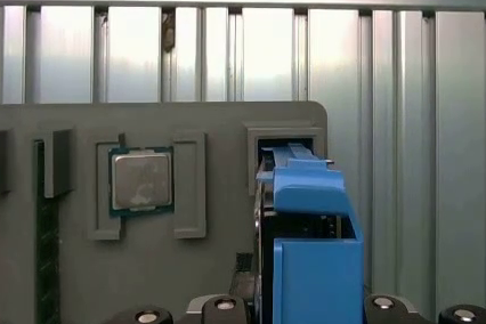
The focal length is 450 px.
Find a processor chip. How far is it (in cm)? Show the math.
Position in the image: (139, 171)
Endpoints: (139, 149), (141, 210)
Size in pixels = √((141 - 139)² + (210 - 149)²) = 61 px
Physical size ≈ 3.4 cm
Distance from the camera = focal length · physical size / size in pixels = 450 · 3.4 / 61 = 25.1 cm
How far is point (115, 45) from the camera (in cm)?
27.0
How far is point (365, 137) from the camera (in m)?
0.278
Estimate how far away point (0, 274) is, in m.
0.254
